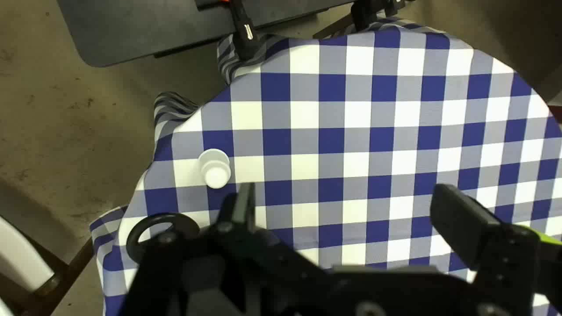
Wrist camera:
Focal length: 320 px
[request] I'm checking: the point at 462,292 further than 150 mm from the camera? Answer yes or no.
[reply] no
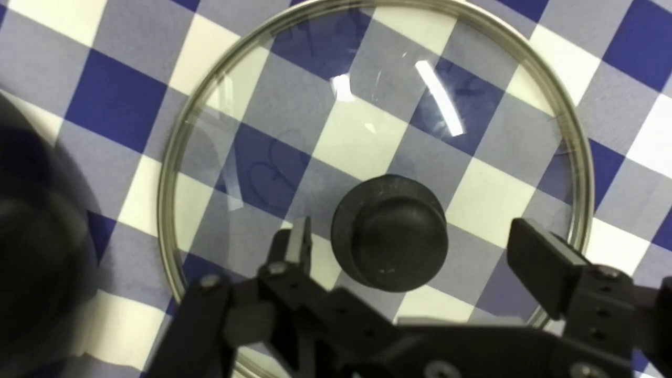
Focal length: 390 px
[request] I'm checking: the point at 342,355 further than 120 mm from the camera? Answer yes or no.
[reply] no
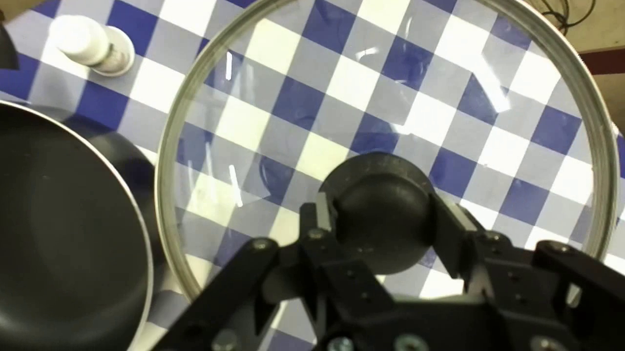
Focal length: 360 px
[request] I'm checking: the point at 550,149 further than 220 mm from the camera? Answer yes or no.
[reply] yes
